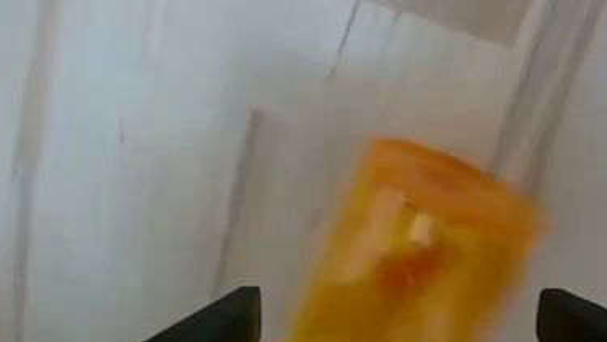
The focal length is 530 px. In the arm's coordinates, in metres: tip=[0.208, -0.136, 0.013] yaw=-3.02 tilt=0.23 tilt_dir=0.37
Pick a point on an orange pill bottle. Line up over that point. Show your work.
Orange pill bottle: at (389, 305)
Going straight down, the gripper lands at: (406, 286)
Offset right in the picture ≈ -0.004 m
Offset up in the picture ≈ -0.005 m
Picture right, in the arm's axes = (cos(yaw), sin(yaw)) = (cos(-3.02), sin(-3.02)) = (-0.993, -0.121)
Picture up, in the arm's axes = (-sin(yaw), cos(yaw)) = (0.121, -0.993)
Move = offset right × picture right + offset up × picture up = -0.004 × (-0.993, -0.121) + (-0.005) × (0.121, -0.993) = (0.003, 0.005) m
Target = tip + move = (0.208, -0.136) + (0.003, 0.005) = (0.211, -0.131) m
Length of the move = √(0.003² + 0.005²) = 0.006 m
Lined up before moving (within 0.02 m)? 0.006 < 0.02, so yes
